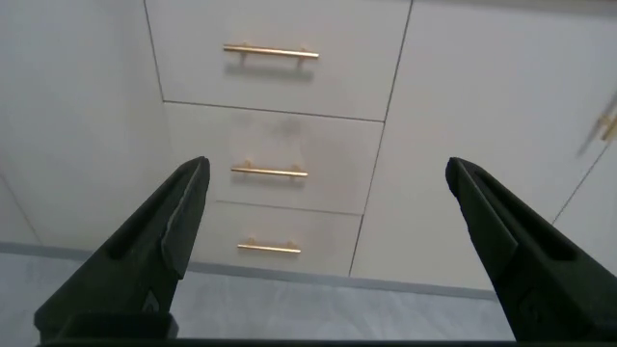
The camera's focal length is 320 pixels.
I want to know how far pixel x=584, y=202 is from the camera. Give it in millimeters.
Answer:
648 mm
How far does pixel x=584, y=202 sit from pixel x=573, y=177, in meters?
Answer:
0.084 m
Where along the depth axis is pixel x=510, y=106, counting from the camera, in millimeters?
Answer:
533 mm
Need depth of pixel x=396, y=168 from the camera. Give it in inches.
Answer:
24.5 in
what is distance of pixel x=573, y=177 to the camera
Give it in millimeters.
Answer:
612 mm
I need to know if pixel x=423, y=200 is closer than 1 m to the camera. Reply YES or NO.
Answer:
YES
